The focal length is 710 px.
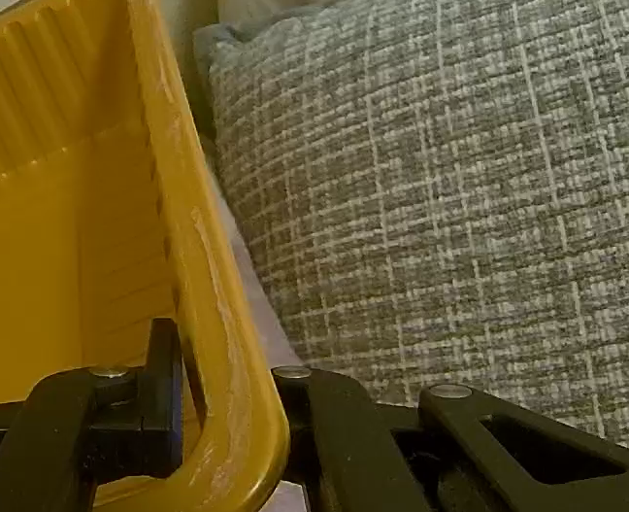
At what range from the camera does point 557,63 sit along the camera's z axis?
22.2 centimetres

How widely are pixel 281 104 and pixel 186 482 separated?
227 millimetres

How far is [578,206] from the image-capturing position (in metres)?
0.208

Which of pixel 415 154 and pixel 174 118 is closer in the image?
pixel 174 118

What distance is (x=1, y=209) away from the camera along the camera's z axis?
0.273 m

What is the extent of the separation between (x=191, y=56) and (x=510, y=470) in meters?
0.424

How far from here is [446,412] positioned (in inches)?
3.47

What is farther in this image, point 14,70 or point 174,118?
point 14,70

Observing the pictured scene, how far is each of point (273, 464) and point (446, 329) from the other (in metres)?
0.143

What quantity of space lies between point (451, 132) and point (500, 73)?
0.026 meters

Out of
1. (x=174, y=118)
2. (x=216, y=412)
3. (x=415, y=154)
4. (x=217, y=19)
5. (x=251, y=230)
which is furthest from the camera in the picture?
(x=217, y=19)

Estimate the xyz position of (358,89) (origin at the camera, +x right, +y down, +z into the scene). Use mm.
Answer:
(17, -61, 267)

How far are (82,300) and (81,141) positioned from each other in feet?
0.299

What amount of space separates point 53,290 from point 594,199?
174mm

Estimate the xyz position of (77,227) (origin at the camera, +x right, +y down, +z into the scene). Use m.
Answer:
(-0.085, -0.009, 0.253)

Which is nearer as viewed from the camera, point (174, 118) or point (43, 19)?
point (174, 118)

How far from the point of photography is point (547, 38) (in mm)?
227

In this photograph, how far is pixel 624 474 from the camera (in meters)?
0.073

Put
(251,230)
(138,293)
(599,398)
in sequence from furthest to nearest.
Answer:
(251,230)
(138,293)
(599,398)

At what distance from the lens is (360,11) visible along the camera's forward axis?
289 mm

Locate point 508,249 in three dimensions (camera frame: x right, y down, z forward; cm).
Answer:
(6.0, -0.1, 21.9)

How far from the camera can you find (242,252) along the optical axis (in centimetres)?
30.6

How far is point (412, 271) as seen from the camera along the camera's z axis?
9.38 inches
